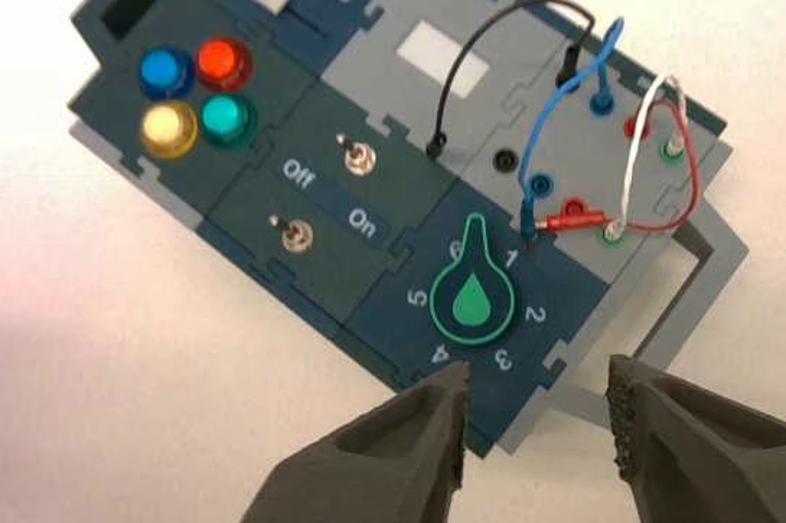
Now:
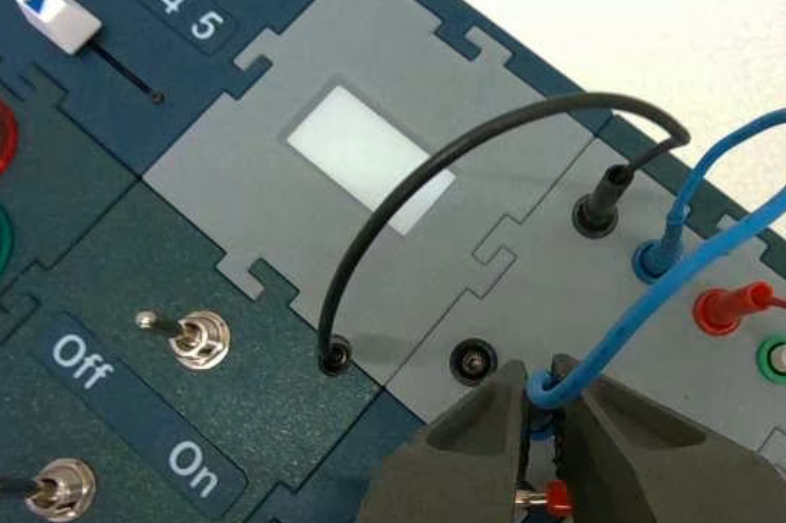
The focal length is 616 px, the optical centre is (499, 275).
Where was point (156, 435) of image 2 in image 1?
[341, 207]
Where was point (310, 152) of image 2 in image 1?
[409, 57]
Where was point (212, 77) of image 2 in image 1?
[352, 20]
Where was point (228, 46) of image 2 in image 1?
[359, 2]
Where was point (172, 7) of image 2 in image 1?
out of view
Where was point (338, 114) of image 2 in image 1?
[422, 35]
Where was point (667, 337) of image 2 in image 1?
[607, 143]
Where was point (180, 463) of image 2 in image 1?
[355, 220]
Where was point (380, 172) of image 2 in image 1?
[448, 65]
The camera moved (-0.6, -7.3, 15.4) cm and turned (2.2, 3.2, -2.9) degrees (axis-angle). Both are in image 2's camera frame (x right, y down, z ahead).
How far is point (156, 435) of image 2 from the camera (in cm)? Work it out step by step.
In image 1: (341, 207)
Lens distortion: small
Without the rotation = (341, 207) rotated by (-2.2, -3.2, 2.9) degrees = (308, 221)
Shift in y = 221 - 435 = -214 px
Pixels from centre = 221 - 275 = -54 px
Depth = (focal length * move down - pixels from centre * move ahead) / shift = (616 * (-7.3) - (-54) * 15.4) / (-214) = (-4496.8 - (-831.6)) / (-214) = -3665.2 / (-214) = 17.1 cm
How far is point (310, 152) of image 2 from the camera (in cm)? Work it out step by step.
In image 1: (409, 57)
Lens distortion: small
Without the rotation = (409, 57) rotated by (-2.2, -3.2, 2.9) degrees = (386, 76)
Shift in x = 386 - 310 = 76 px
Pixels from centre = 386 - 499 = -113 px
Depth = (focal length * move right - pixels from centre * move ahead) / shift = (616 * (-0.6) - (-113) * 15.4) / 76 = (-369.6 - (-1740.2)) / 76 = 1370.6 / 76 = 18.0 cm
